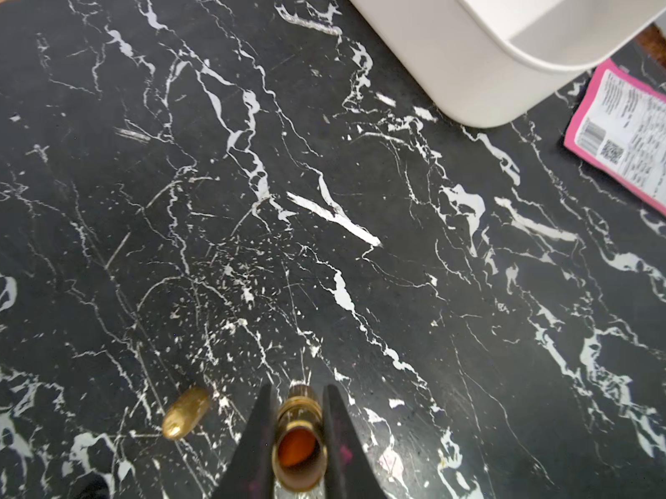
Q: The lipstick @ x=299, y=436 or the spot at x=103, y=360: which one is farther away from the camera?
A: the spot at x=103, y=360
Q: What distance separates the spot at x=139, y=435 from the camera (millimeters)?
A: 168 mm
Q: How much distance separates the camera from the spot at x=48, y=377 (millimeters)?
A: 163 mm
